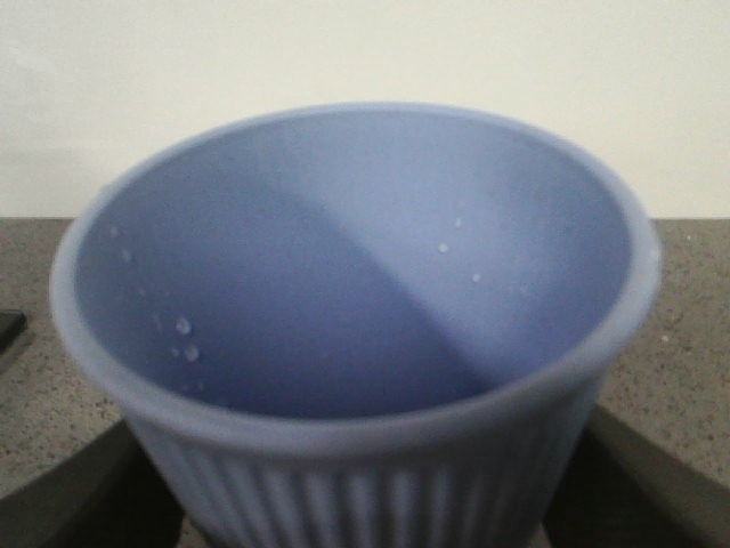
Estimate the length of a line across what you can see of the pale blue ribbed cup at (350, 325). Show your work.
Actual span ≈ 7.1 cm
Edge pixels: (57, 325), (638, 325)
Span in pixels = 638 - 57 = 581 px
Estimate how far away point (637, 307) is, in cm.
6.7
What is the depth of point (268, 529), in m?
0.068
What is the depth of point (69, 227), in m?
0.374
